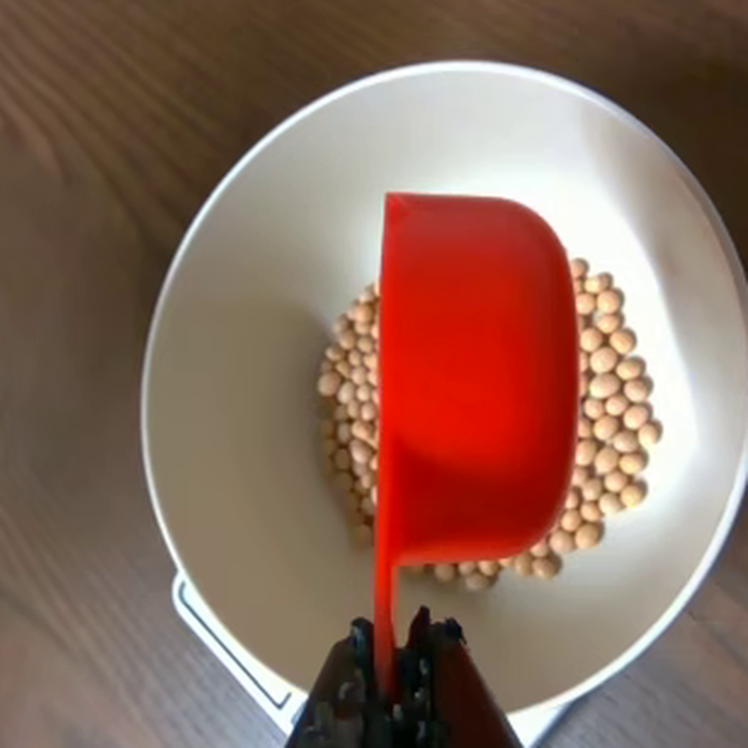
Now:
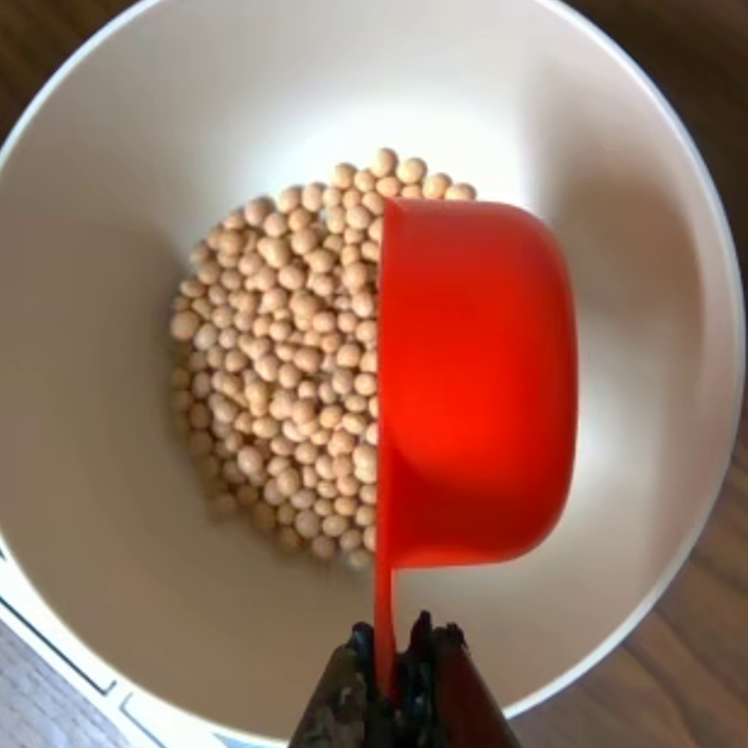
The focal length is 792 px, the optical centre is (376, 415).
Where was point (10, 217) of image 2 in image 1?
[185, 304]
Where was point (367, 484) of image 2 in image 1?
hidden
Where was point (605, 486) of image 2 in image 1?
[683, 506]
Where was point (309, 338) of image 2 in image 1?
hidden
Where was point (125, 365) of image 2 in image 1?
[281, 417]
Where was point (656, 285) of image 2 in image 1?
[705, 313]
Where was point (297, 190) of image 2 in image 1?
hidden
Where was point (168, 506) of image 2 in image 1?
[315, 534]
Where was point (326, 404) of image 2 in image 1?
hidden
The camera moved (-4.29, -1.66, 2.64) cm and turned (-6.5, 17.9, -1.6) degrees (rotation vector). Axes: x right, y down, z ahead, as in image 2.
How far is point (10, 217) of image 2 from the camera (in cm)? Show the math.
In image 1: (185, 304)
Lens distortion: small
Corrected for the turn = (185, 304) rotated by (6.5, -17.9, 1.6) degrees = (-113, 177)
Disparity in x = -113 - 10 = -123 px
Pixels from centre = -113 - 376 = -489 px
Depth = (focal length * move right - pixels from centre * move ahead) / disparity = (792 * (-4.29) - (-489) * 2.64) / (-123) = (-3397.68 - (-1290.96)) / (-123) = -2106.72 / (-123) = 17.1 cm
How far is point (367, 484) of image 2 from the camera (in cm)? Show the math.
In image 1: hidden, so can't triangulate
Estimated depth ≈ 22.0 cm
